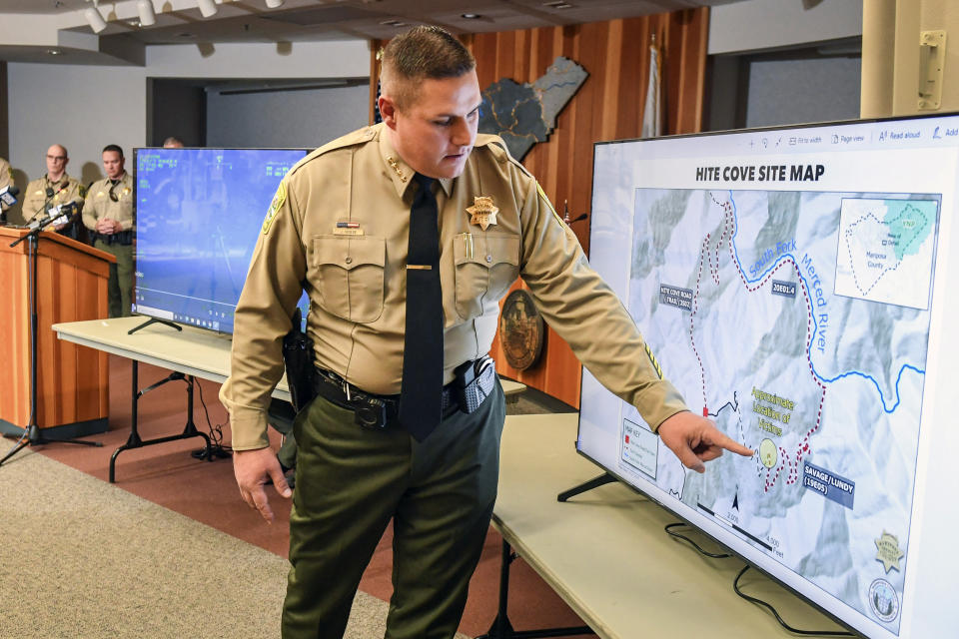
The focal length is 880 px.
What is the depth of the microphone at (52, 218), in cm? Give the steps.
Opposite edges: (27, 225), (77, 211)
Actual size across the line of sight ≈ 22.8 cm
Size in the image = √((77 - 27)² + (225 - 211)²) = 52 px
Distance from the camera = focal length · actual size / size in the image = 880 · 22.8 / 52 = 385.8 cm
